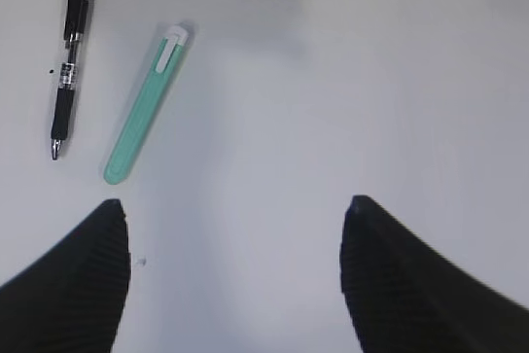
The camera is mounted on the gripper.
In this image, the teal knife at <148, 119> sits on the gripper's left.
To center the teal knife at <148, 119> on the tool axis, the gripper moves 6 cm to the left and 8 cm down.
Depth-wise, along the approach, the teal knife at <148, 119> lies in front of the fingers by 22 cm.
